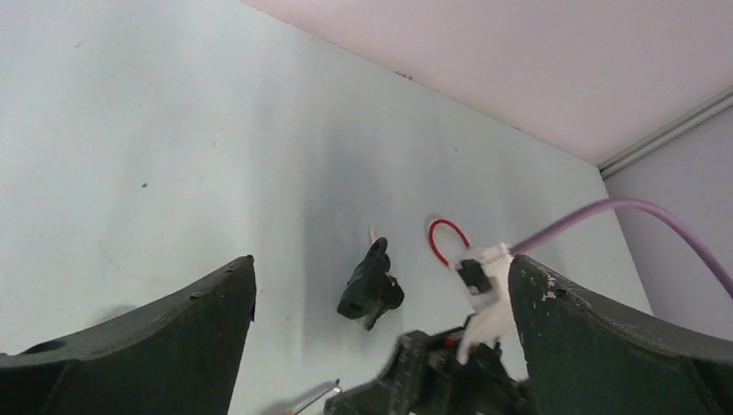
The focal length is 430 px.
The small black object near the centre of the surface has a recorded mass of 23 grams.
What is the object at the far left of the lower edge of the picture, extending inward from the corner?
A dark gripper finger
Is the gap between the camera and point (200,402) smaller than 20 cm? Reply YES or NO.
YES
Can you tell me whether point (678,112) or the spot at pixel (369,291) is closer to the camera?
the spot at pixel (369,291)
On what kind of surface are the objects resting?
The objects are resting on a flat, pale surface with a few small dark specks.
For point (319,184) and point (35,275), how much farther from the camera is the first?
17.9 cm
I want to know how far point (78,301) is from the spot at pixel (369,291).
23.1 cm
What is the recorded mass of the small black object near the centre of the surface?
23 grams
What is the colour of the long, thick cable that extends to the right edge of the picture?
The cable is purple.
